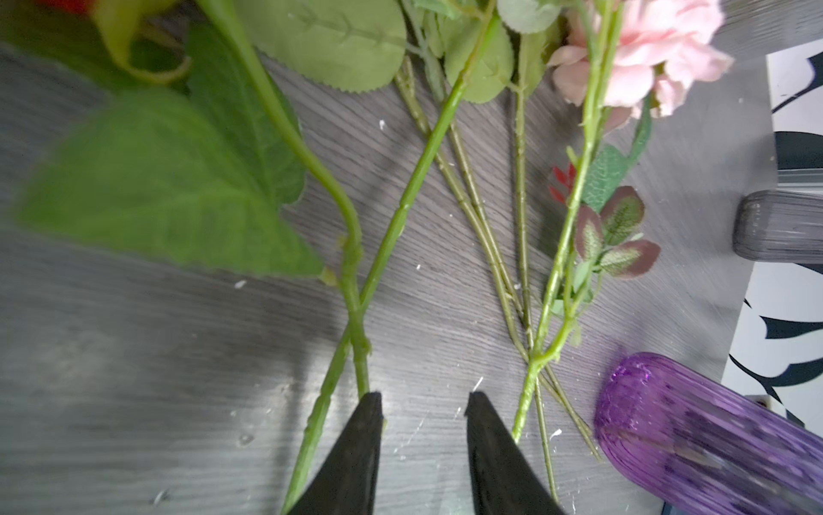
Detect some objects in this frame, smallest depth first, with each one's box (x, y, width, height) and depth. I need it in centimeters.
1. green artificial flower stem: [513, 0, 111, 441], 10.8 cm
2. pink artificial flower: [549, 0, 184, 130], 12.1 cm
3. green artificial flower stem: [514, 37, 21, 314], 15.4 cm

